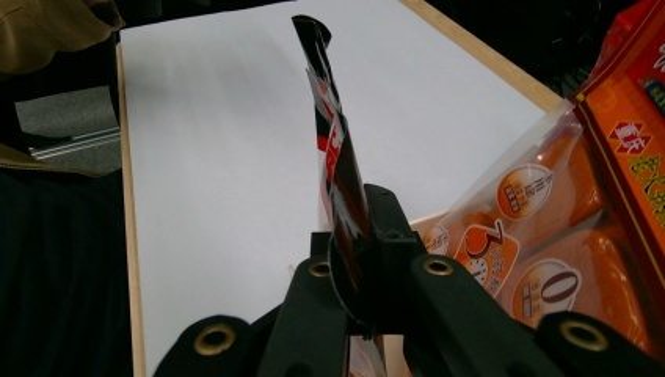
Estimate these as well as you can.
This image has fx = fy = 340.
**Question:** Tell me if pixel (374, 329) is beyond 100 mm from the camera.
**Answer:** No.

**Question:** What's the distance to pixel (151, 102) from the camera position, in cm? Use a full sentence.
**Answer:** Seen from the camera, pixel (151, 102) lies at a depth of 45.8 cm.

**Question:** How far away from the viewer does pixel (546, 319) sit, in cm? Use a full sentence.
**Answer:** Measured from the camera, pixel (546, 319) is 5.8 cm away.

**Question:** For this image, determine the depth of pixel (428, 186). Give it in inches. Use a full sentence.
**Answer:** The distance between the lens and pixel (428, 186) is 14.4 in.

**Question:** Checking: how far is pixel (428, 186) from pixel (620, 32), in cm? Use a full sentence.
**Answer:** The distance from pixel (428, 186) to pixel (620, 32) is 20.5 cm.

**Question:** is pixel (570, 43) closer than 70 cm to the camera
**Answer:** No.

